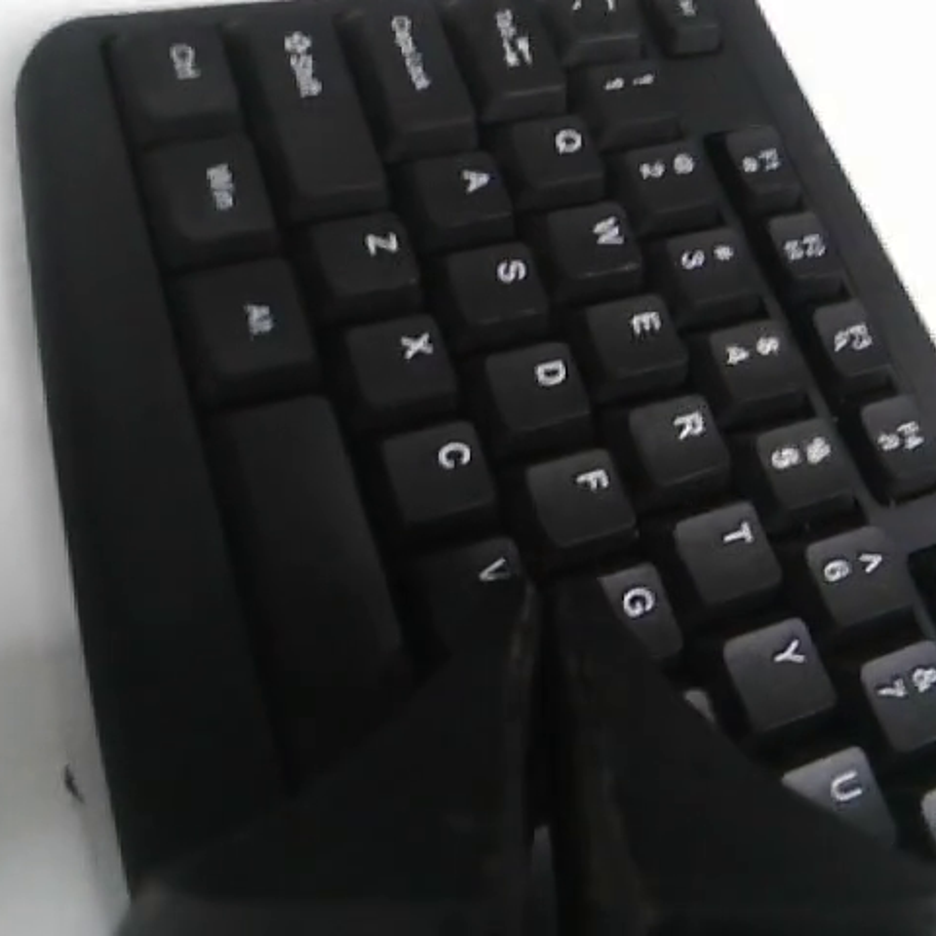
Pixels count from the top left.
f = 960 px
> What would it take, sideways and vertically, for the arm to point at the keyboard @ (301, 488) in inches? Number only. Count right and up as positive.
[-1.3, 0.7]
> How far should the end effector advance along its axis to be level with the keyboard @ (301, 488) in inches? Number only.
0.9
